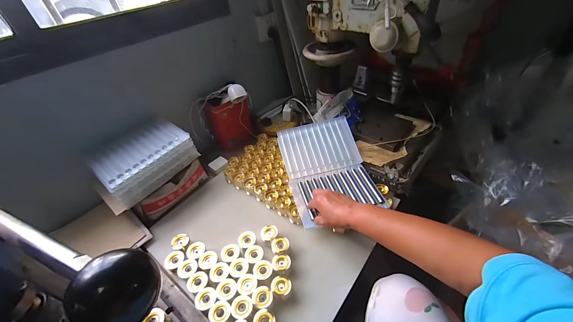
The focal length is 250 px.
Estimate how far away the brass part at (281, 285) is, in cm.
51.2
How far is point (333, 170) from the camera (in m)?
0.65
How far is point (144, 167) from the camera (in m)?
0.62
